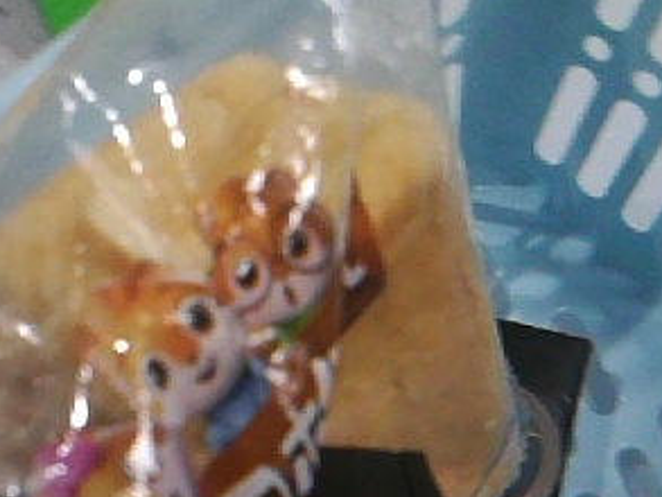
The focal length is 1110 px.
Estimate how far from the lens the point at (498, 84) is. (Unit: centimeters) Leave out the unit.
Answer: 37.9
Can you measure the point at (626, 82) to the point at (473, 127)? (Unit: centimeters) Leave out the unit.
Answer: 6.8
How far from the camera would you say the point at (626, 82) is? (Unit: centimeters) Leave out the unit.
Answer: 34.4
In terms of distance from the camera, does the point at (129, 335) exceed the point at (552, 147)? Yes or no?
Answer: No.
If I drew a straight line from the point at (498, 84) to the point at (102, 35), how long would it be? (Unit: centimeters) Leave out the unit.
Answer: 27.7
